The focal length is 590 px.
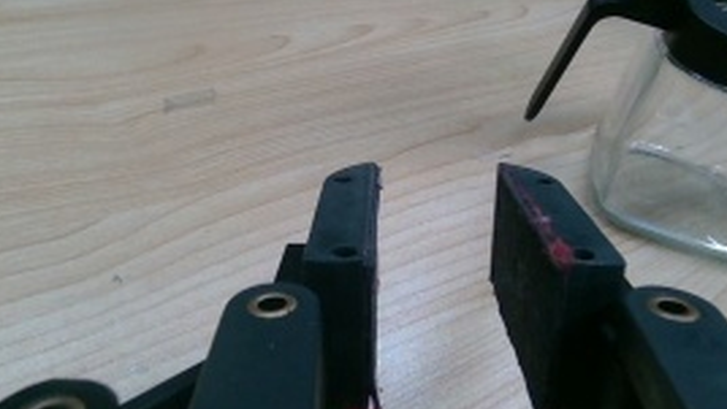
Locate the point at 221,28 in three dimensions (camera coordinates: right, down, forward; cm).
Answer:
(-6.9, -8.6, 28.4)

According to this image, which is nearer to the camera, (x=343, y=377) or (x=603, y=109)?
(x=343, y=377)

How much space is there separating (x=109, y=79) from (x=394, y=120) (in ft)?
0.386

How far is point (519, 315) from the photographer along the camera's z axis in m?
0.090

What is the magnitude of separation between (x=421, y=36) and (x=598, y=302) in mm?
260

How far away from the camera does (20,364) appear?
0.148 m

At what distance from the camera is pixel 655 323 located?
0.065 m

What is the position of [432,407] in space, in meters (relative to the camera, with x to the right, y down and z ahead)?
(0.018, 0.053, 0.156)

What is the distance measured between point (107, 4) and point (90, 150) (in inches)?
4.42

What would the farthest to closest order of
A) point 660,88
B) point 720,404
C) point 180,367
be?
point 660,88 > point 180,367 > point 720,404

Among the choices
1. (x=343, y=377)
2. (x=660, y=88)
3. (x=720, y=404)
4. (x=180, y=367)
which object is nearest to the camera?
(x=720, y=404)

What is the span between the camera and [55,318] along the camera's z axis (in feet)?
0.520

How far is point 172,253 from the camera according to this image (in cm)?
18.0

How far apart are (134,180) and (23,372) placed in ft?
0.240

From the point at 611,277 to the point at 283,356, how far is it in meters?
0.041

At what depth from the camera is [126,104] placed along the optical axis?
0.230 m

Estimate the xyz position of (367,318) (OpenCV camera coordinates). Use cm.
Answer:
(0.1, 1.5, 7.7)

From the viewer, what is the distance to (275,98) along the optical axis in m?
0.249

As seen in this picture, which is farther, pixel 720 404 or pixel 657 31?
pixel 657 31

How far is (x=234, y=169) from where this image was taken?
213 millimetres

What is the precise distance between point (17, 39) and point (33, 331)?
0.502 ft

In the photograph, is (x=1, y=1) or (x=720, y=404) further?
(x=1, y=1)

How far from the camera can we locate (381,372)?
0.162 meters
